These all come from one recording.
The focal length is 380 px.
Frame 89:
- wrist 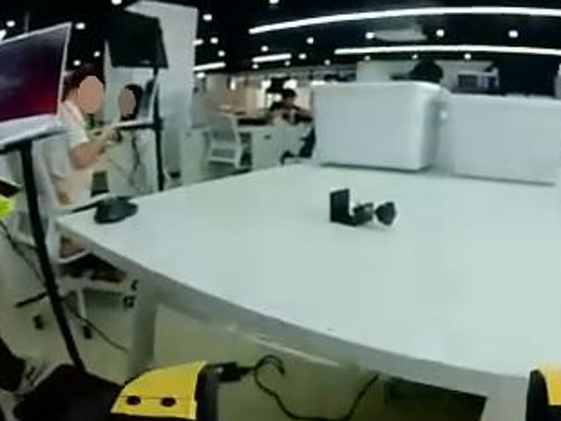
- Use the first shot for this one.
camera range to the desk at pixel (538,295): 32.1 centimeters
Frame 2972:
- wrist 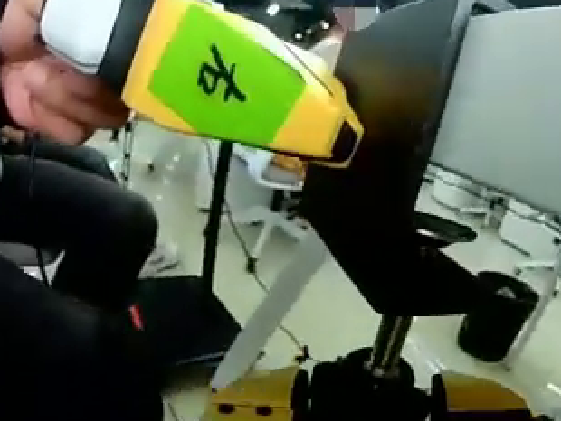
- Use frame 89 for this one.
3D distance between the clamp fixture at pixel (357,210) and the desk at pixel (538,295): 33.2 centimeters
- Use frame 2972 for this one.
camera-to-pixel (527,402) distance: 95.0 centimeters
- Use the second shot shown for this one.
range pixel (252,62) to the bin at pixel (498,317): 139.2 centimeters
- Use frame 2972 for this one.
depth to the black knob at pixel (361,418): 9.4 centimeters
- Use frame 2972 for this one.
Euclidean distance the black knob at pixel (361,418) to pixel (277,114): 8.2 centimeters
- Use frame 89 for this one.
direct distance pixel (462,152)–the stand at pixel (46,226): 161.5 centimeters
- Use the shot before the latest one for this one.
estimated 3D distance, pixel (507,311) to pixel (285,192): 64.0 centimeters
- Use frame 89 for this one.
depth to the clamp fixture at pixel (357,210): 61.0 centimeters
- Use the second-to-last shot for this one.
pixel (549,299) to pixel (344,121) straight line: 96.7 centimeters
